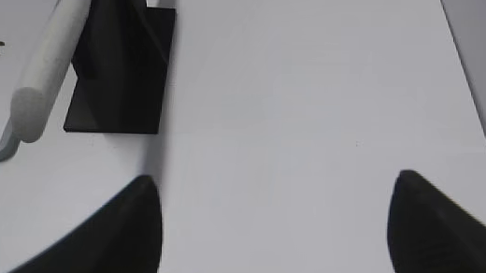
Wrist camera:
In the pointing direction, the distance still to close between the jaws and the black stand located at 120,62 is 0.267 metres.
Seen from the wrist camera, the black stand located at 120,62 is offset from the fingertips by 0.125 metres left.
